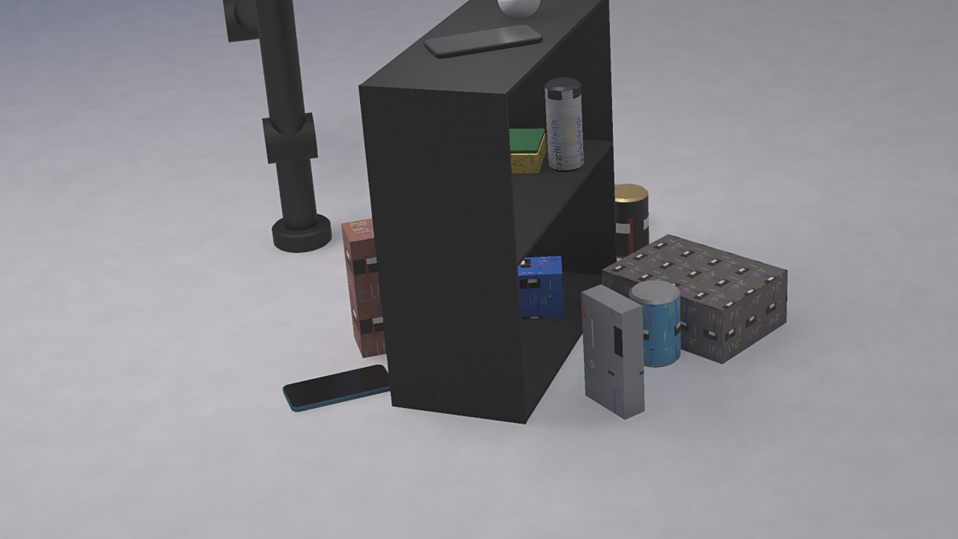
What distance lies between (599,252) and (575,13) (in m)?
0.447

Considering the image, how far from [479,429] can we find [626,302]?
0.271m

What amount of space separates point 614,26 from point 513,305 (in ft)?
6.266

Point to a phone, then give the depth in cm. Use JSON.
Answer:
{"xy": [337, 388], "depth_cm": 220.9}

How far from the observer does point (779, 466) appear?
1.964m

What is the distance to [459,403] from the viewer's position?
212.3 centimetres

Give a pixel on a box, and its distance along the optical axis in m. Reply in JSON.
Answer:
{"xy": [613, 351], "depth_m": 2.064}

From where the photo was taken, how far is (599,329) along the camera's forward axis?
2077mm

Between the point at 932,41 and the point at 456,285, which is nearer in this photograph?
the point at 456,285

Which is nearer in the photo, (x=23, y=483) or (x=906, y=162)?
(x=23, y=483)

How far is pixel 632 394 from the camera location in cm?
208.2

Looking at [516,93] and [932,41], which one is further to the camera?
[932,41]

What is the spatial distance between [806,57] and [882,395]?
153.0cm

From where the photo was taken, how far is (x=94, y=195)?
9.806 feet

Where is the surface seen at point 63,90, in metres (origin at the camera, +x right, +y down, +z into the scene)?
(-0.990, -0.426, 3.613)

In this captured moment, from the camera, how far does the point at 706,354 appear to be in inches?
87.71

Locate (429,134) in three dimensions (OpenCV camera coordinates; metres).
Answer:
(-0.063, -0.174, 1.955)

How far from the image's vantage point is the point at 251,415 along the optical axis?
2.172 m

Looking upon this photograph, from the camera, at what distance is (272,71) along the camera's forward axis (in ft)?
8.228
